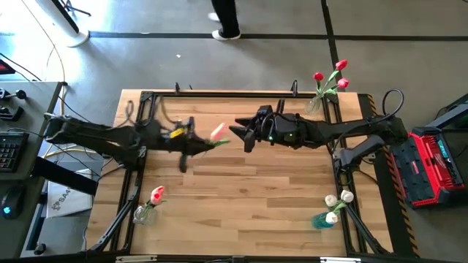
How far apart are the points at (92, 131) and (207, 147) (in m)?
0.35
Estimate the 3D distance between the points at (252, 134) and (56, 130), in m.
0.60
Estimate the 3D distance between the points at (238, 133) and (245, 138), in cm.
7.8
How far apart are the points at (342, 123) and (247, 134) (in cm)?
27.3
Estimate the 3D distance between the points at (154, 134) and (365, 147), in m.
0.69
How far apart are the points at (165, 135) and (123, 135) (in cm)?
12.7
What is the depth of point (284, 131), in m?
0.59
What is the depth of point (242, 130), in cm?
69.6
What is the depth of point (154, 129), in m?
0.64
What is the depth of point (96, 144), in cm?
81.9
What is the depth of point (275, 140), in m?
0.68
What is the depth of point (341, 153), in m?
0.93
